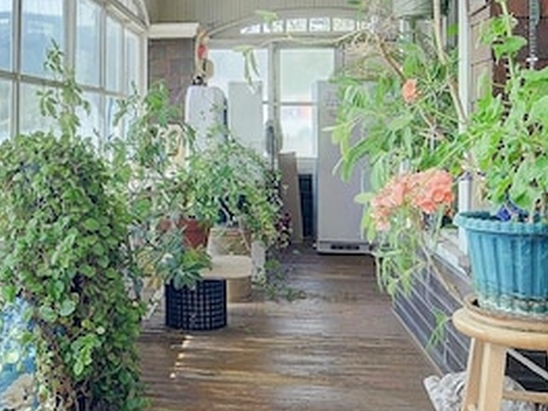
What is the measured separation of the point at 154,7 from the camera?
764 cm

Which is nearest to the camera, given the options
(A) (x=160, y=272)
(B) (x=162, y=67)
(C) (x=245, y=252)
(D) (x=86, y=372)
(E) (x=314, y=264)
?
(D) (x=86, y=372)

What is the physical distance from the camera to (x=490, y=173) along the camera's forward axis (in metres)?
1.69

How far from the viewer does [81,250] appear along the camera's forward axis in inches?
90.0

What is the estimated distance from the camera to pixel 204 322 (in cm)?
412

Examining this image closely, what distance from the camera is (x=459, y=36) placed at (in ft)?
10.4

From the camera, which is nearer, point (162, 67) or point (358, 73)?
point (358, 73)

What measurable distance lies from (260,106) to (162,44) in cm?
126

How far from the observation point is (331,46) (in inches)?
307

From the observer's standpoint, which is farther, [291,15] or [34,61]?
[291,15]

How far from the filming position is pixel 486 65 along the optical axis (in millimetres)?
2844

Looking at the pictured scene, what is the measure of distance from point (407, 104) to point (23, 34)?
7.38ft

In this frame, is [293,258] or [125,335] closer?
[125,335]

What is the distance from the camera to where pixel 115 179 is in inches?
103

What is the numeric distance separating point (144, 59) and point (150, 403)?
5073 millimetres

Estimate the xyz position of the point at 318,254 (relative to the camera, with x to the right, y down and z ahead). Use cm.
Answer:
(37, 43, 689)

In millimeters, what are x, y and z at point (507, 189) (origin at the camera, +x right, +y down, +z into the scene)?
(482, -38, 1697)

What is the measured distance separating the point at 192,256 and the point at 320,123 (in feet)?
12.8

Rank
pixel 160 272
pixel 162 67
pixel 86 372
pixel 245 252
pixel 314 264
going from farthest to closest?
pixel 162 67
pixel 314 264
pixel 245 252
pixel 160 272
pixel 86 372

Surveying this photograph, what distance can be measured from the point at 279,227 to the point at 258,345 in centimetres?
297

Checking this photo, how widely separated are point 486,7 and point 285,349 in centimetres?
193

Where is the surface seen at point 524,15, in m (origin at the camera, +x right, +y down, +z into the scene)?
(0.88, -0.69, 2.83)

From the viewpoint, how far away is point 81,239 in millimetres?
2303
